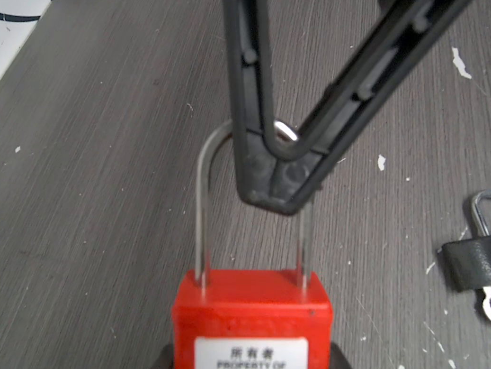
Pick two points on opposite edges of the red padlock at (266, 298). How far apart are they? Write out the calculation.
True span ≈ 3.8 cm
Edges: (175, 300), (328, 298)
Span in pixels = √((328 − 175)² + (300 − 298)²) = 153 px
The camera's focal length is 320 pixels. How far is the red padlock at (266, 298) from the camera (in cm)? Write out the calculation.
Depth = focal length × true span ÷ span in pixels = 320 × 3.8 ÷ 153 = 7.9 cm
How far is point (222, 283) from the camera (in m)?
0.09
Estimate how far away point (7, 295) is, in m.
0.28
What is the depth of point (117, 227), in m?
0.28
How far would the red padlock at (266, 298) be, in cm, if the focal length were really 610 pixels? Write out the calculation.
Depth = focal length × true span ÷ span in pixels = 610 × 3.8 ÷ 153 = 15.2 cm
